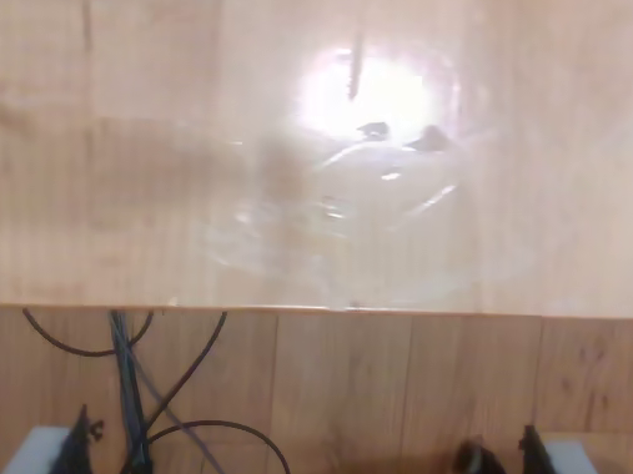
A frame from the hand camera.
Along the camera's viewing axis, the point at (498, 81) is 29 centimeters out.
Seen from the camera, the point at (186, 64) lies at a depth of 26 centimeters.
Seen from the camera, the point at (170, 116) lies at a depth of 26 centimeters.
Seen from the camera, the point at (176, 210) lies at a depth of 27 centimeters.
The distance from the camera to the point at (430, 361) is 113 centimeters.
